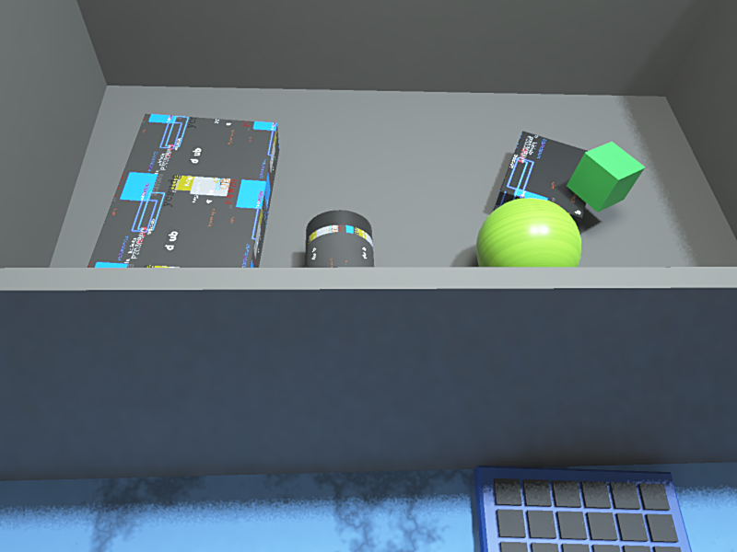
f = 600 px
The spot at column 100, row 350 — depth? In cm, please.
About 25.1 cm from the camera.
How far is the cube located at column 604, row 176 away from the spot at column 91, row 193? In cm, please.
I get 42.9 cm.
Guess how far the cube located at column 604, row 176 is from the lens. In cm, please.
That's 48.0 cm.
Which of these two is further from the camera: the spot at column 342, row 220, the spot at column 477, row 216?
The spot at column 477, row 216 is deeper.
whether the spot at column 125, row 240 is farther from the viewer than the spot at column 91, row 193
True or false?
false
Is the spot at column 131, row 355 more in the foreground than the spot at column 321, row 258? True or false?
true
